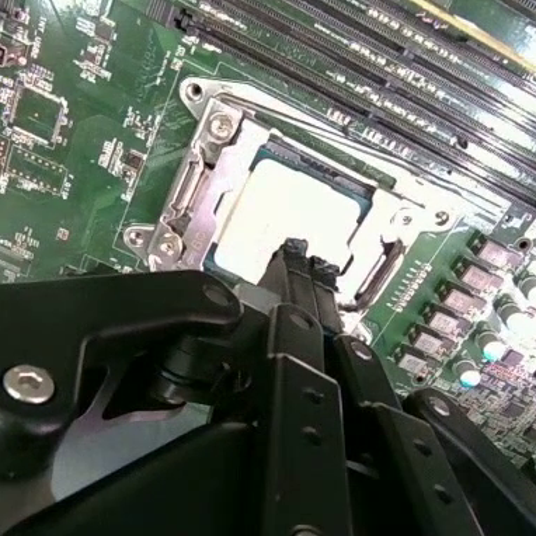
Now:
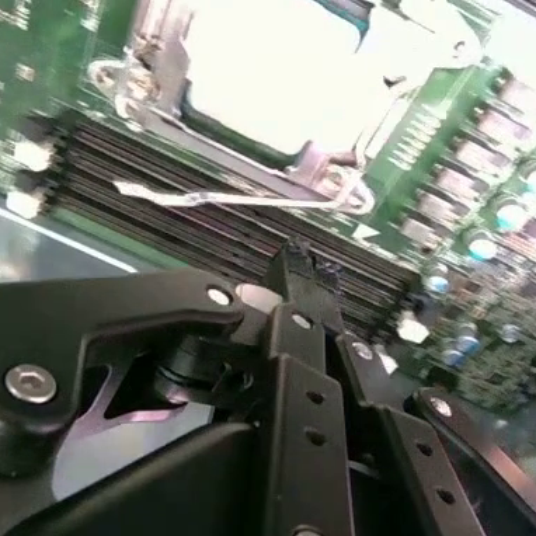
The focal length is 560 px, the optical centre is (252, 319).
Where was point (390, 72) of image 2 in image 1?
[387, 236]
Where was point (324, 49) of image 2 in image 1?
[333, 219]
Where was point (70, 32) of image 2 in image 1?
[108, 202]
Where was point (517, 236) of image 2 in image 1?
[498, 365]
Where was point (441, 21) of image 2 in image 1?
[427, 198]
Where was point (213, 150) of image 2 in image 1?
hidden
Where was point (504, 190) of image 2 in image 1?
[484, 327]
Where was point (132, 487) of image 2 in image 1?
on the gripper
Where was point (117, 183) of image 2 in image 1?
hidden
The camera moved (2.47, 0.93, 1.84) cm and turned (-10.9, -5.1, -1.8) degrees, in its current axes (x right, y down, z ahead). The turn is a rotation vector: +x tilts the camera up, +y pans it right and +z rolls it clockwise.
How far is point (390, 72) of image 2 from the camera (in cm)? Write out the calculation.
Match in image 1: (387, 236)
Lens distortion: small
Without the rotation = (387, 236) rotated by (10.9, 5.1, 1.8) degrees = (454, 124)
Parallax in x = 454 - 390 = 64 px
Pixels from centre = 454 - 252 = 202 px
Depth = (focal length · move right - pixels from centre · move ahead) / parallax = (560 · 2.47 - 202 · 1.84) / 64 = (1383.2 - 371.68) / 64 = 1011.52 / 64 = 15.8 cm
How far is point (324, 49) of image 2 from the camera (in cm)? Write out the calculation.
Match in image 1: (333, 219)
Lens distortion: small
Without the rotation = (333, 219) rotated by (10.9, 5.1, 1.8) degrees = (396, 104)
Parallax in x = 396 - 324 = 72 px
Pixels from centre = 396 - 252 = 144 px
Depth = (focal length · move right - pixels from centre · move ahead) / parallax = (560 · 2.47 - 144 · 1.84) / 72 = (1383.2 - 264.96) / 72 = 1118.24 / 72 = 15.5 cm
